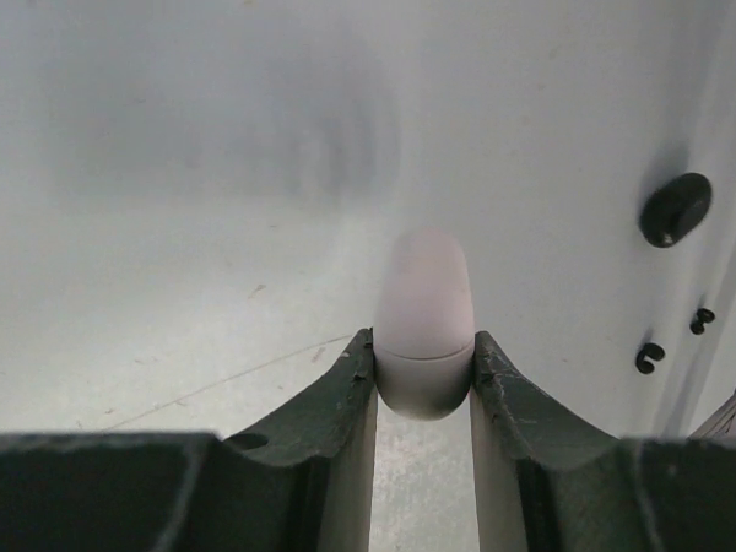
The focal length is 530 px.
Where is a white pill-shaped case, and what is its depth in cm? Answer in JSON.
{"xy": [427, 312], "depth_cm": 12.1}
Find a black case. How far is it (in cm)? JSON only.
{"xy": [676, 209], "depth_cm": 32.8}
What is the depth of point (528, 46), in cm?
20.8
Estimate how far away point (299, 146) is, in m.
0.155
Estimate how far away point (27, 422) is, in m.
0.129
